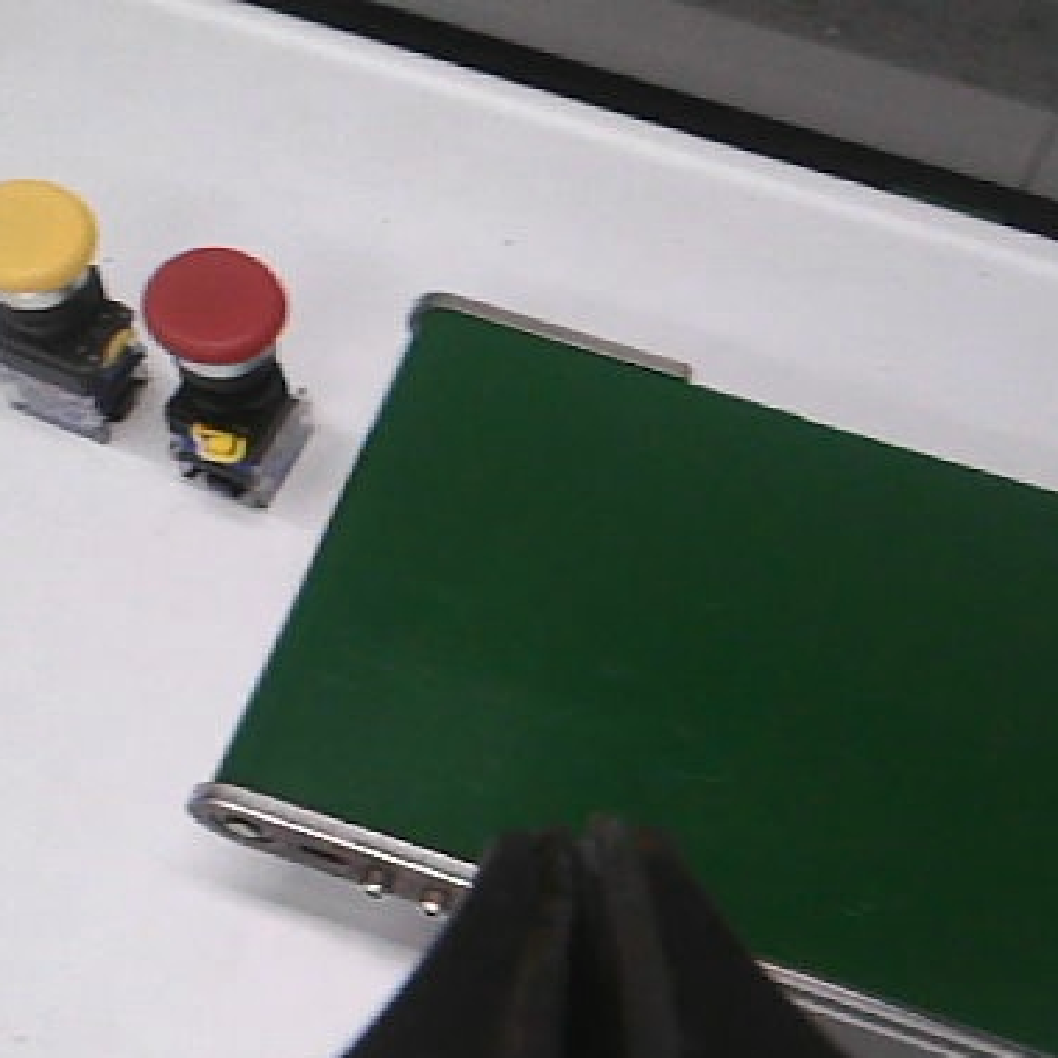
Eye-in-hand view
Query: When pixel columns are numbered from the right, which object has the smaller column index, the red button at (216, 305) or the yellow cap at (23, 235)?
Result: The red button
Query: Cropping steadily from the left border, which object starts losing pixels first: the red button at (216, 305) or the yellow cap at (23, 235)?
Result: The yellow cap
